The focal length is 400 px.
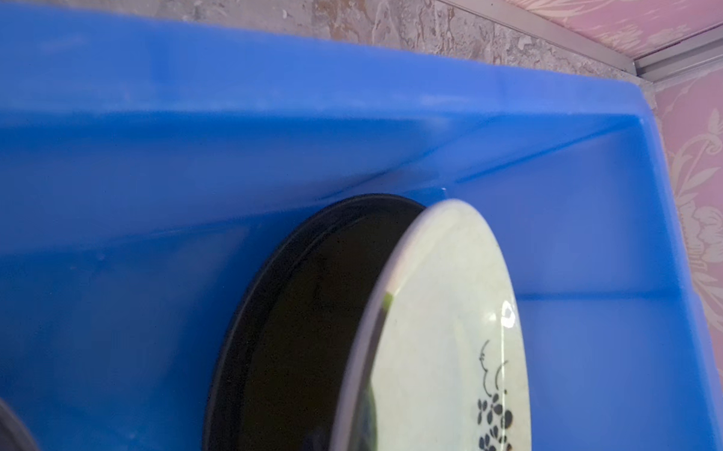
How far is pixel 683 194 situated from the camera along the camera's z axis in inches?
21.29

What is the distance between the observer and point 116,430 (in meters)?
0.115

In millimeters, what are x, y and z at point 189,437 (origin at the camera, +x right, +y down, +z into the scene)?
(-56, 64, 127)

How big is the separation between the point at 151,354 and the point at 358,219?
80mm

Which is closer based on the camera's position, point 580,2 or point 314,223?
point 314,223

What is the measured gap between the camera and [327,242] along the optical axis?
0.139 metres

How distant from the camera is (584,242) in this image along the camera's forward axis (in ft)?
0.574

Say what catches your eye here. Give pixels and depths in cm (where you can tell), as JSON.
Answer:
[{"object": "black plate", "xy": [301, 305]}, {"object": "cream plate", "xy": [439, 367], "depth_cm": 15.6}]

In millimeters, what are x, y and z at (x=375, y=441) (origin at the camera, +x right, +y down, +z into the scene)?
(3, 52, 105)

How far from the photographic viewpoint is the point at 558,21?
1.310ft

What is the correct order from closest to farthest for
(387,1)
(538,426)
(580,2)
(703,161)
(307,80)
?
(307,80) < (538,426) < (387,1) < (580,2) < (703,161)

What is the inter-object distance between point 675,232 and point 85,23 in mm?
187

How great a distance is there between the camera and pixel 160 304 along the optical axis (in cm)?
12.7

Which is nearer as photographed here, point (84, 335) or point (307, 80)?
point (307, 80)

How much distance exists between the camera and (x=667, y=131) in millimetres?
546

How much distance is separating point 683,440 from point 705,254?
479 millimetres

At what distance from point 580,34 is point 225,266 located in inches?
17.69

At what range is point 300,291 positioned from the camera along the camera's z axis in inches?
5.12
